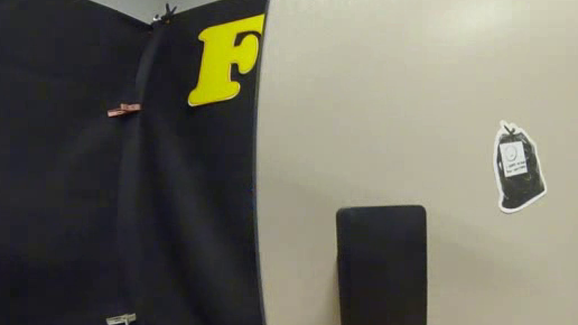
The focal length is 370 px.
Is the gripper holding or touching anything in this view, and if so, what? No gripper can be clearly made out in the view, so nothing is seen being held or touched.
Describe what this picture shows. A large plain beige surface with a sticker and a dark upright rectangular piece stands in front of black fabric that has clips and a yellow letter F on it.
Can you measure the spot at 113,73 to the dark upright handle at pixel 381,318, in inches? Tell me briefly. Around 47.2 inches, point to point.
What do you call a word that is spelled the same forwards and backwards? It is called a palindrome.
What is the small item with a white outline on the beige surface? A sticker of a black bag
